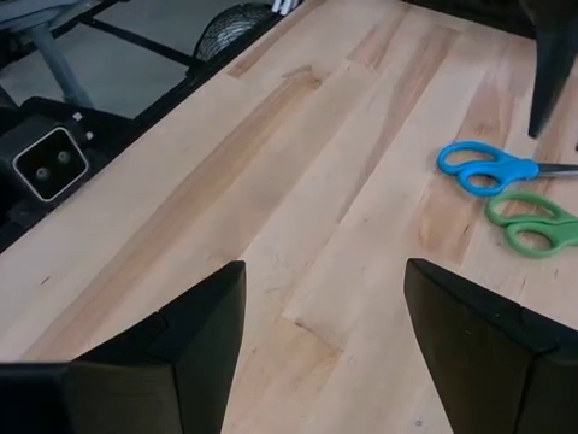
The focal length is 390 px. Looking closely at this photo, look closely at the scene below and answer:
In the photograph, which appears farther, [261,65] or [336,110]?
[261,65]

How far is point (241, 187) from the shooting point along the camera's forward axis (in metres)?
0.306

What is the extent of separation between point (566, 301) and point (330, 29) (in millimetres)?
352

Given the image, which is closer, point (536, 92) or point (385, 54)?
point (536, 92)

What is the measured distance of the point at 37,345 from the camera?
0.236 metres

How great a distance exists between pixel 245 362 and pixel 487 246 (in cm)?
18.3

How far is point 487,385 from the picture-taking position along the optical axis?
0.070 metres

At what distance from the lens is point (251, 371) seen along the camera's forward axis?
0.227 metres

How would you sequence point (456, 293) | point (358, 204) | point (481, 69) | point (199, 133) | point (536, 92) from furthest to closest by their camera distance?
point (481, 69) → point (199, 133) → point (358, 204) → point (536, 92) → point (456, 293)

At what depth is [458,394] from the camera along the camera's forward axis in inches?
3.15

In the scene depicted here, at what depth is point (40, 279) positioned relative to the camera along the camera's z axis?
0.261 meters

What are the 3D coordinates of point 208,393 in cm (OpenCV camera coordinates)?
(-1.5, 3.3, 7.5)

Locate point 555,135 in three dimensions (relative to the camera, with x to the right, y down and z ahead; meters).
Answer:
(0.238, -0.072, 0.341)

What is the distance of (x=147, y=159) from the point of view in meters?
0.322

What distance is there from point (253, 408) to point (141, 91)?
168.4 cm

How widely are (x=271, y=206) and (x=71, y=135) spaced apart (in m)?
0.150

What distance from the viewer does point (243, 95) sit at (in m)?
0.370
